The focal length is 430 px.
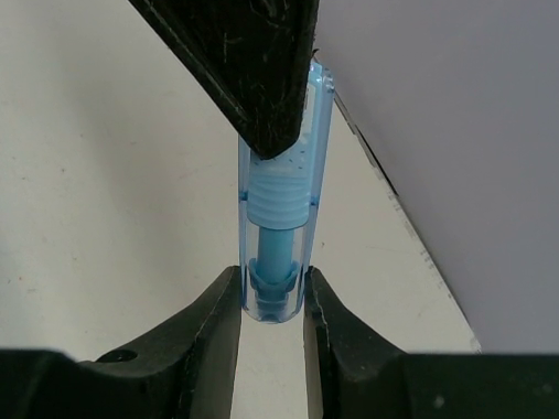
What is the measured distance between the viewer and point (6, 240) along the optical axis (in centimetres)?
38.1

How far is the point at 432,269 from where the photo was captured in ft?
2.12

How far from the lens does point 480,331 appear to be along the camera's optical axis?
0.65m

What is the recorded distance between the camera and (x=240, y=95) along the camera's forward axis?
4.19 inches

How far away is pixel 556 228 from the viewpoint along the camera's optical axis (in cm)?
53.6

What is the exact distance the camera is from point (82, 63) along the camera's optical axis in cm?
50.6

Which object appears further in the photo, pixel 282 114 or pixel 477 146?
pixel 477 146

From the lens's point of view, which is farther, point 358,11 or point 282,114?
point 358,11

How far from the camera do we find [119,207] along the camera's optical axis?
447mm

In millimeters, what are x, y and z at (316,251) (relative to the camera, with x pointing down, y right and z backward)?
(54, 48, -549)

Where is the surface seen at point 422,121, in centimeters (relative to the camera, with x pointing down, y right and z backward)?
(-13.2, 21.6, -64.9)

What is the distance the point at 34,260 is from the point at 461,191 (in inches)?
21.46

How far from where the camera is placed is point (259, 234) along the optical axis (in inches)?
5.25

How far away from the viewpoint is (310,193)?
0.13m

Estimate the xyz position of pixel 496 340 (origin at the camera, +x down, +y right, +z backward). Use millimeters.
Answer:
(196, 326, -628)

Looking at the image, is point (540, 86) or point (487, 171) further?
point (487, 171)

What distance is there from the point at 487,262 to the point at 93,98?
56.4cm

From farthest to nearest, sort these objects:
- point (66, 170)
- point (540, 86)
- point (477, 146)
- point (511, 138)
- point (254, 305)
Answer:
1. point (477, 146)
2. point (511, 138)
3. point (540, 86)
4. point (66, 170)
5. point (254, 305)

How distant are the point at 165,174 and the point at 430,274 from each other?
40.9 centimetres

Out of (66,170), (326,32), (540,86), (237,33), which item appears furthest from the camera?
(326,32)

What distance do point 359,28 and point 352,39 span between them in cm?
2.2

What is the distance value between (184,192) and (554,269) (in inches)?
18.90

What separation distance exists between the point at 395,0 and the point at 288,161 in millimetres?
612
